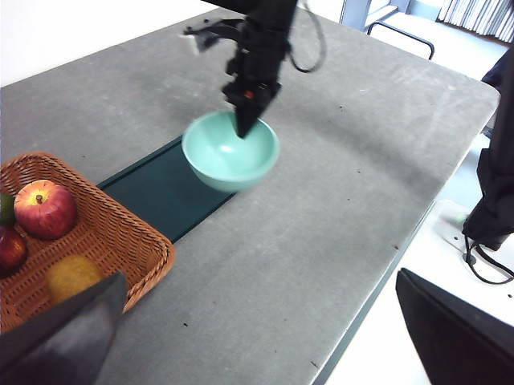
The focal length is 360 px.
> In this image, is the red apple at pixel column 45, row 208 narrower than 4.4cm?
nope
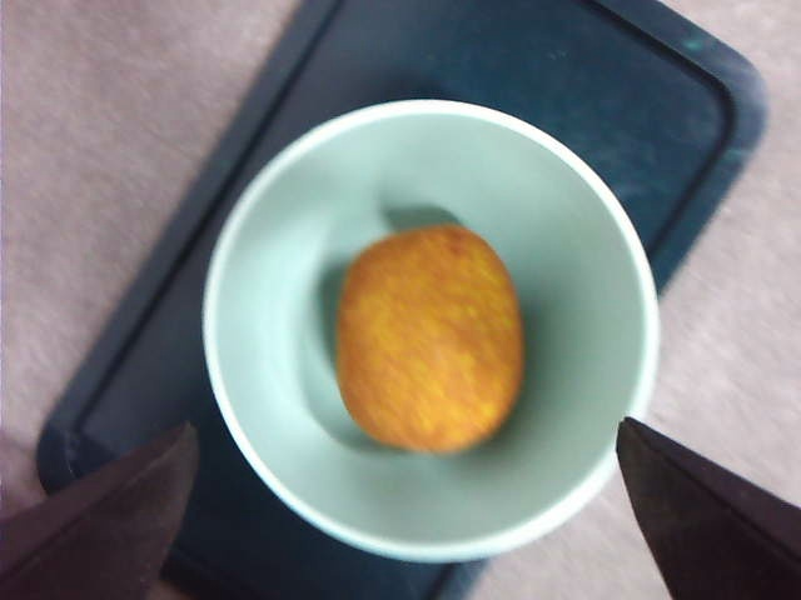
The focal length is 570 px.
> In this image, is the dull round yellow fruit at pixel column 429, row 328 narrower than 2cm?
nope
